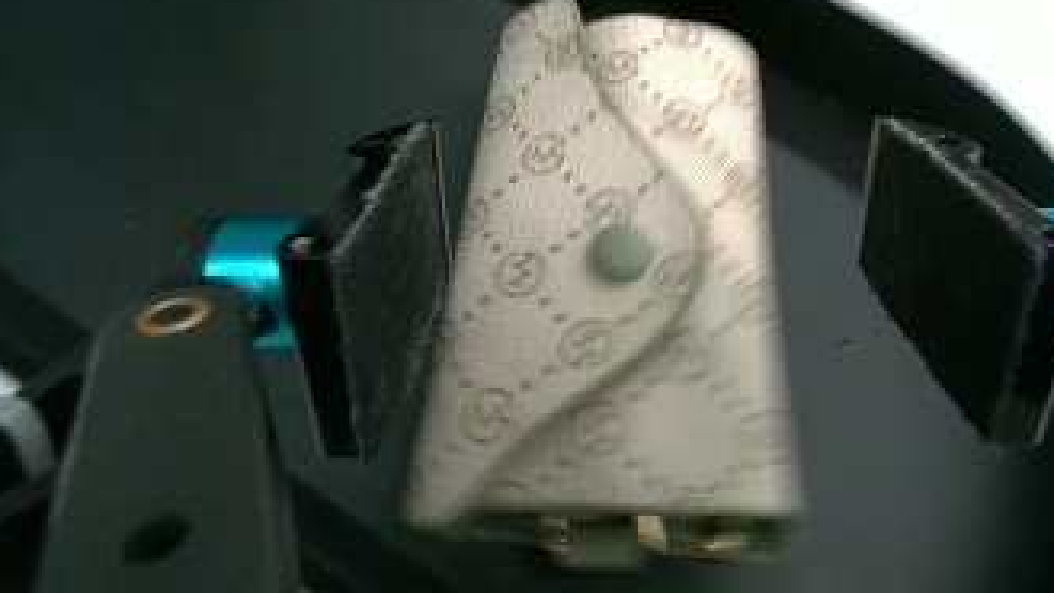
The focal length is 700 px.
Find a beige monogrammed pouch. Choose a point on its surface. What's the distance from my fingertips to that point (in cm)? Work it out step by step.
Where the fingertips would meet: pixel (653, 248), depth ~ 11.2 cm
Beige monogrammed pouch: pixel (607, 453), depth ~ 10.5 cm
Ahead = object depth - fingertip depth = 10.5 - 11.2 = -0.7 cm
Right of the fingertips ~ -0.7 cm
Down from the fingertips ~ 3.1 cm
Straight-line distance = sqrt(ahead**2 + right**2 + down**2) = sqrt((-0.7)**2 + (-0.7)**2 + 3.1**2) = 3.3 cm
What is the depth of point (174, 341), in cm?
6.2
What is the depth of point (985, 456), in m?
0.141
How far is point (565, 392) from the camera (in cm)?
10.6
